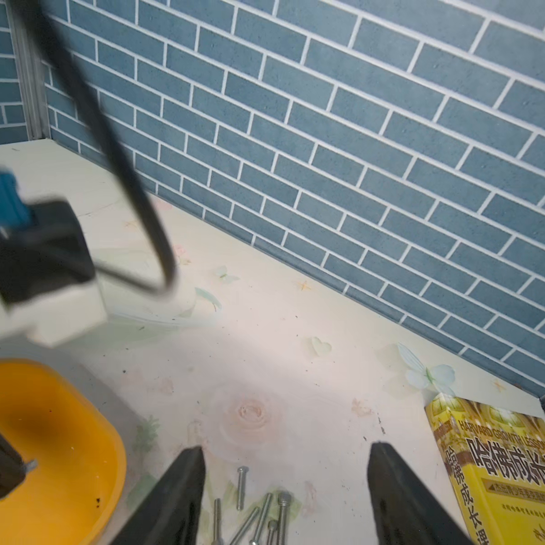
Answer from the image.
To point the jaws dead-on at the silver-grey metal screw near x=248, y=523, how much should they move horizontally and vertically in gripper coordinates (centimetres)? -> left: 2.9 centimetres / down: 22.0 centimetres
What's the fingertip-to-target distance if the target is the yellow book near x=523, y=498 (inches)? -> about 16.3 inches
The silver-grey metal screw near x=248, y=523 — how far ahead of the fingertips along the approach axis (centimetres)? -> about 9.6 centimetres
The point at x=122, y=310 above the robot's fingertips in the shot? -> yes
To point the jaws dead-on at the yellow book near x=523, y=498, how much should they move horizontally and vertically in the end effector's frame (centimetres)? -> right: 27.6 centimetres / down: 27.0 centimetres
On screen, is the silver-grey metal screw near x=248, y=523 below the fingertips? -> yes
